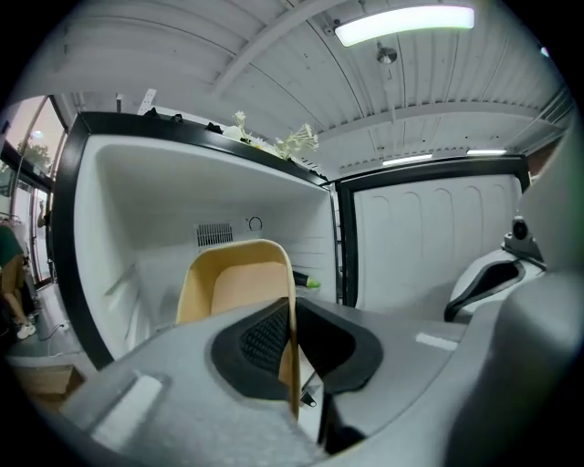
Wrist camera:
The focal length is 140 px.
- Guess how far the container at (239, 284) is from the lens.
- About 0.15 meters.
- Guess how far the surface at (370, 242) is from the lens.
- About 0.26 meters.
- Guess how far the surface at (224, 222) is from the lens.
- About 0.32 meters.
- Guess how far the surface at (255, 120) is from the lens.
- About 1.77 meters.
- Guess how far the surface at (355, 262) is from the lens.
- About 0.28 meters.
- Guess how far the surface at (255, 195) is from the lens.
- About 0.26 meters.
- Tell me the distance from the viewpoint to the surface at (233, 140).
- About 0.12 meters.
